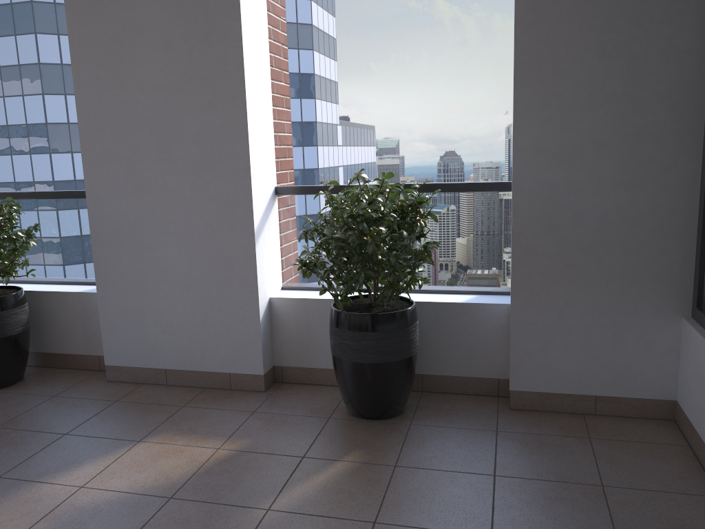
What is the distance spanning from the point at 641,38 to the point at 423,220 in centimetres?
120

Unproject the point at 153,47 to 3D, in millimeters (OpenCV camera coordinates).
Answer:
(-1022, -1118, 3142)

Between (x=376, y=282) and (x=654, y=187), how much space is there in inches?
52.1

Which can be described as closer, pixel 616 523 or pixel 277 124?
pixel 616 523

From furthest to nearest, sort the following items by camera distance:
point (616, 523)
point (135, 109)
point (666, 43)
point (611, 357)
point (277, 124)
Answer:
point (277, 124), point (135, 109), point (611, 357), point (666, 43), point (616, 523)

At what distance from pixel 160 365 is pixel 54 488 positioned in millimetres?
1098

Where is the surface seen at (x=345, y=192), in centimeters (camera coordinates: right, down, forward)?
(-3, -34, 287)

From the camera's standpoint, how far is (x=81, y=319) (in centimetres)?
375

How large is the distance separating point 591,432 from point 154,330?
2.34 meters

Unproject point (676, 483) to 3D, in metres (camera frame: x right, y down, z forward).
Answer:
(1.23, 0.83, 2.32)

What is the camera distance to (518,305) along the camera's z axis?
292 cm

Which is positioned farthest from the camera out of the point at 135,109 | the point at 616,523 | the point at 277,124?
the point at 277,124

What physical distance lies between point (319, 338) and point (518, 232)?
1.22 m

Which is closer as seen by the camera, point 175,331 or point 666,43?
point 666,43

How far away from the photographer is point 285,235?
11.6 feet

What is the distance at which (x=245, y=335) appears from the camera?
131 inches

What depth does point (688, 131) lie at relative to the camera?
8.56ft

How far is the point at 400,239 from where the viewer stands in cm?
273

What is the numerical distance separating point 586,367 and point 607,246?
1.92 ft

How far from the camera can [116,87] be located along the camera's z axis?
3236 mm

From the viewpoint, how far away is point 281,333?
3.43 m

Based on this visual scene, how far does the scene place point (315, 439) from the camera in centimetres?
278

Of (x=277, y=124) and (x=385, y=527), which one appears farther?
(x=277, y=124)
